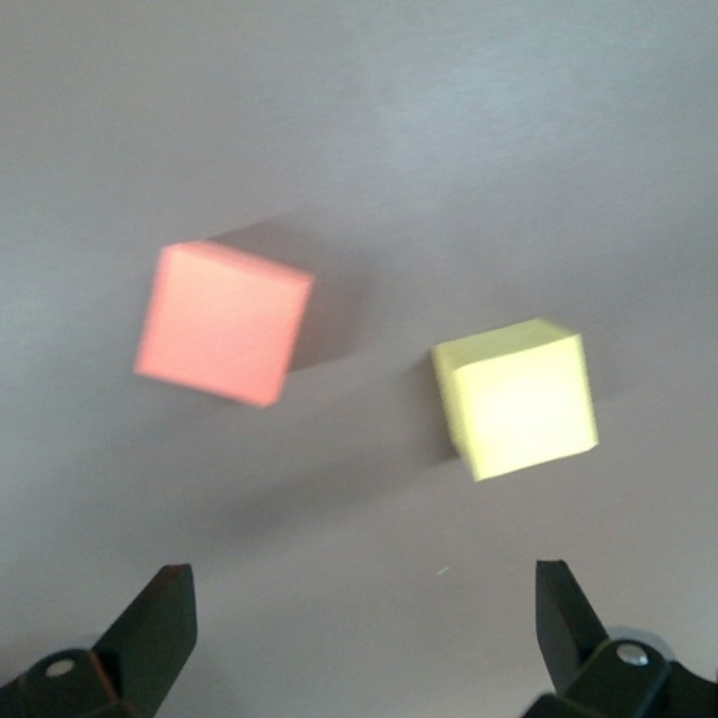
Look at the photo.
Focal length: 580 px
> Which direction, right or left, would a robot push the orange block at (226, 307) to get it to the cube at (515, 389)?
Right
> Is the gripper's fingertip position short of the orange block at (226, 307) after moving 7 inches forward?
No
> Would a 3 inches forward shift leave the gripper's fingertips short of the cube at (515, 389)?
Yes
